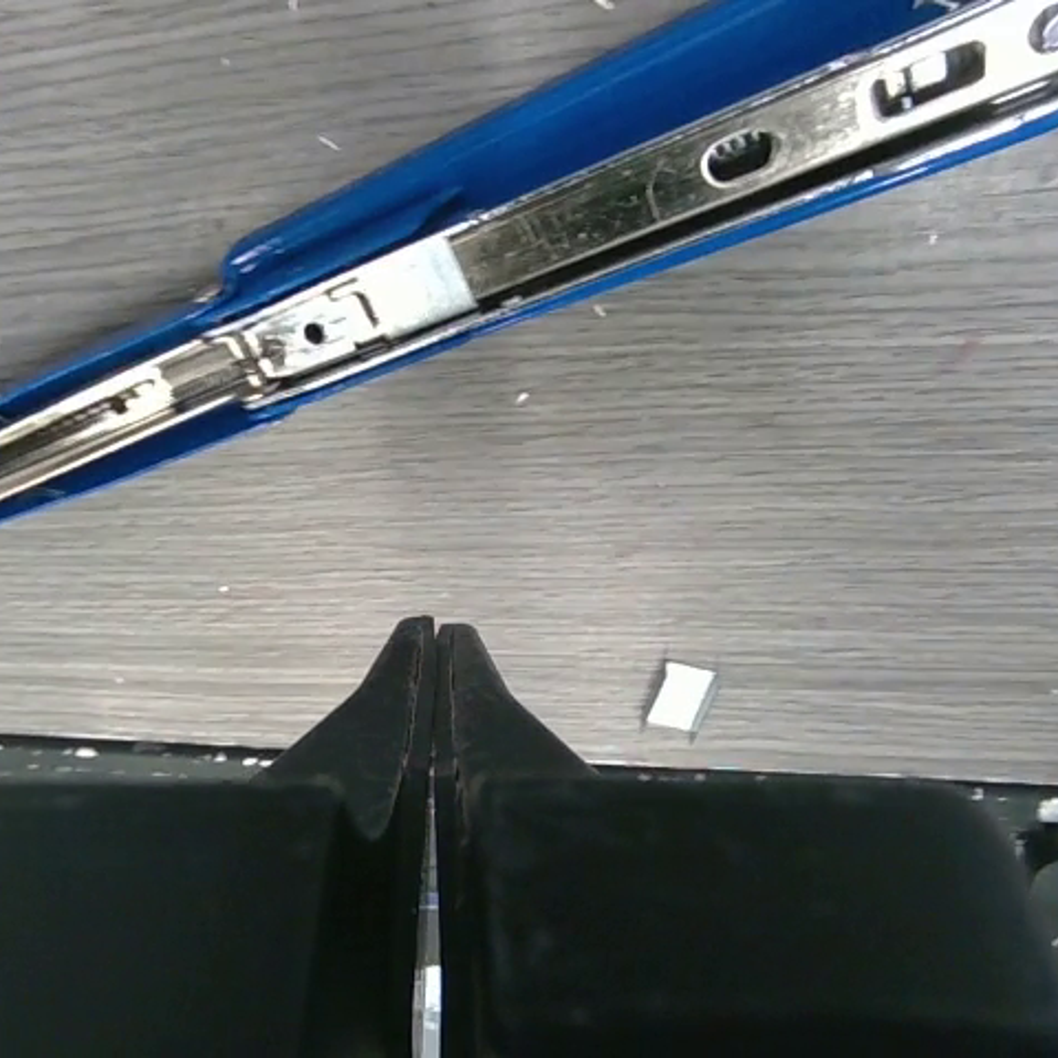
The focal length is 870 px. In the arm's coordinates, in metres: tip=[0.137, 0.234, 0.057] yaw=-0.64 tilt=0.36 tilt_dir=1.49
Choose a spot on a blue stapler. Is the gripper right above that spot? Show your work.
Blue stapler: pixel (732, 126)
Spot straight below the gripper: (483, 499)
Error right in the picture ≈ 0.038 m
Error up in the picture ≈ 0.079 m
Picture right, in the arm's axes = (cos(yaw), sin(yaw)) = (cos(-0.64), sin(-0.64)) = (0.802, -0.597)
Picture up, in the arm's axes = (-sin(yaw), cos(yaw)) = (0.597, 0.802)
Move = error right · picture right + error up · picture up = 0.038 · (0.802, -0.597) + 0.079 · (0.597, 0.802) = (0.078, 0.041) m
New position = tip + move = (0.137, 0.234) + (0.078, 0.041) = (0.215, 0.275) m
Length of the move = √(0.078² + 0.041²) = 0.088 m
Lined up (within 0.02 m)? 0.088 ≥ 0.02, so no
